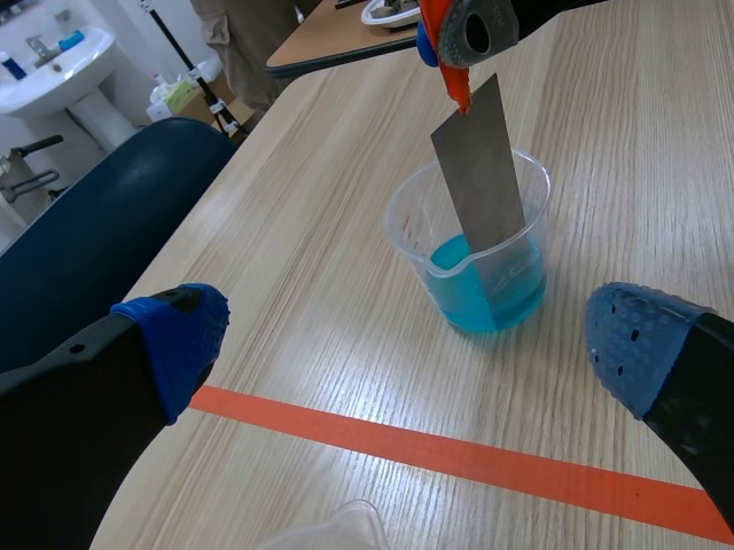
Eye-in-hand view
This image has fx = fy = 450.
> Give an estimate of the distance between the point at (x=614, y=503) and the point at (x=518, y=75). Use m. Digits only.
0.422
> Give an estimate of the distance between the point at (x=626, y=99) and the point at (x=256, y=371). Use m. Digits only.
0.387
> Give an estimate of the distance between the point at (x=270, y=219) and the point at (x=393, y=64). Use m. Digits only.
0.300
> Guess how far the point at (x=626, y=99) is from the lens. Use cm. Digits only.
38.7
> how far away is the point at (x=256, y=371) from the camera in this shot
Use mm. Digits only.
347
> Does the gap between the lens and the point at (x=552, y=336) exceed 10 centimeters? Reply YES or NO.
YES
